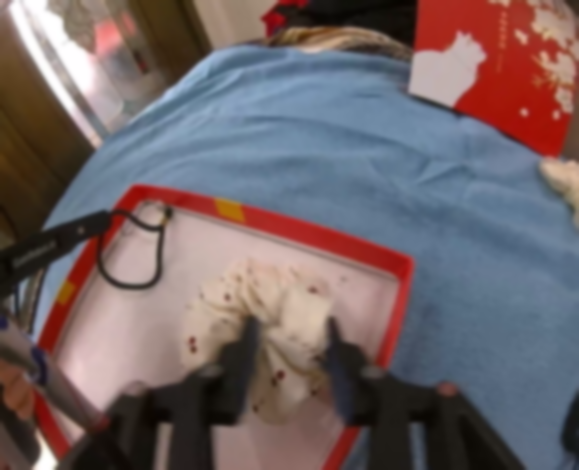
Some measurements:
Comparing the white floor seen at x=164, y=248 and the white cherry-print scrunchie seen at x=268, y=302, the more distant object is the white floor.
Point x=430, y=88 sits 244mm from the camera.
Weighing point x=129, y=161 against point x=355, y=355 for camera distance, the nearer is point x=355, y=355.
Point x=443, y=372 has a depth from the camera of 108mm.
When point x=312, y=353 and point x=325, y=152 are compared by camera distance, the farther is point x=325, y=152.
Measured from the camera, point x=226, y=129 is 285mm away.
